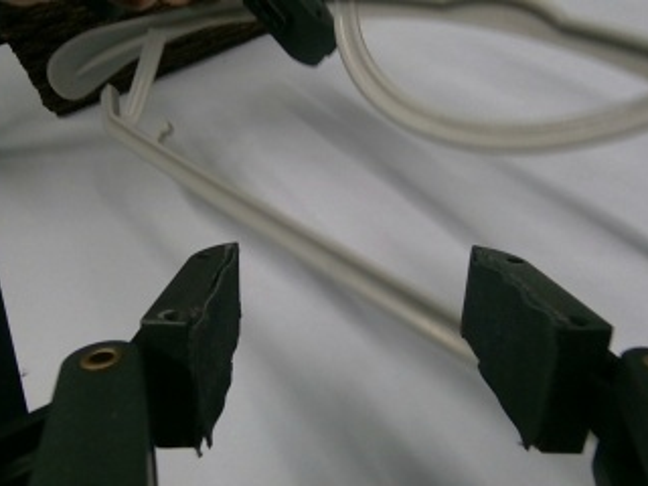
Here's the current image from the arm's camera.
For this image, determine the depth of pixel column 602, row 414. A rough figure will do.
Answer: Somewhere near 7 cm.
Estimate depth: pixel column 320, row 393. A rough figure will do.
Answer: Somewhere near 17 cm.
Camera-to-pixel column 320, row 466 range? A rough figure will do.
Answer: Around 15 cm.
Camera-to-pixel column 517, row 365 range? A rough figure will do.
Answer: I'd say 8 cm.
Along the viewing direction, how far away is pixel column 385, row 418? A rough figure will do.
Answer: Its depth is about 16 cm.
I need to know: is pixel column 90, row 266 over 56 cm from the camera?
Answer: nope
